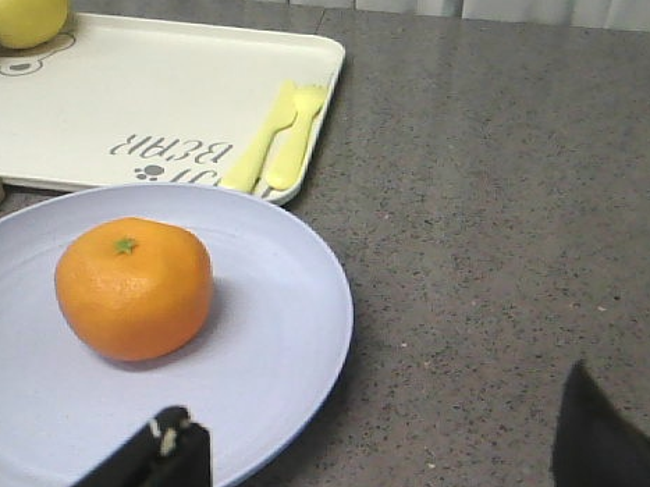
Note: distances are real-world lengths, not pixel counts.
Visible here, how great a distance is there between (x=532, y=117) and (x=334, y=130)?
16.3 centimetres

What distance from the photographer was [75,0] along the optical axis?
737 mm

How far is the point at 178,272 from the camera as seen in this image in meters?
0.34

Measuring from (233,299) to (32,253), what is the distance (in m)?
0.12

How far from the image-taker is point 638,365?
1.160 feet

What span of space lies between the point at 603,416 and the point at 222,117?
0.48 m

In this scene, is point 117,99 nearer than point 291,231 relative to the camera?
No

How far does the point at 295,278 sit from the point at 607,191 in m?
0.24

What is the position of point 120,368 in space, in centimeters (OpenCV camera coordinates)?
(-10.4, 6.4, 35.5)

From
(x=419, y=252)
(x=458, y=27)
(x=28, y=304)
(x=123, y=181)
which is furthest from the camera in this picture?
(x=458, y=27)

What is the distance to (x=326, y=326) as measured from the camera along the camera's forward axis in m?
0.35

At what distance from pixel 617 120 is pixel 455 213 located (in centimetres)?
19.5

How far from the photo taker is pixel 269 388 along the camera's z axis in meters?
0.34

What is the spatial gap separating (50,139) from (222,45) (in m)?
0.20

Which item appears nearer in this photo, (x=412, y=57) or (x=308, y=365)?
(x=308, y=365)

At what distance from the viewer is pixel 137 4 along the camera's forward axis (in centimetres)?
73.1

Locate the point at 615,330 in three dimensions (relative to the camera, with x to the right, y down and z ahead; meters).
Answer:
(0.162, 0.048, 0.373)

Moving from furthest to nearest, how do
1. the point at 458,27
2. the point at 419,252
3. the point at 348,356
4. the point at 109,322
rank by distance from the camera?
the point at 458,27, the point at 419,252, the point at 348,356, the point at 109,322

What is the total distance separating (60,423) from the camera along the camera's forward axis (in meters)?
0.33

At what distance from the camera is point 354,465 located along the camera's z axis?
0.31 meters

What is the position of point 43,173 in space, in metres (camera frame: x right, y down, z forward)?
(-0.193, -0.048, 0.489)

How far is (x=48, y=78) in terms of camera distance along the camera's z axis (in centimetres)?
59.4

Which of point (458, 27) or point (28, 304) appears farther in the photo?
point (458, 27)
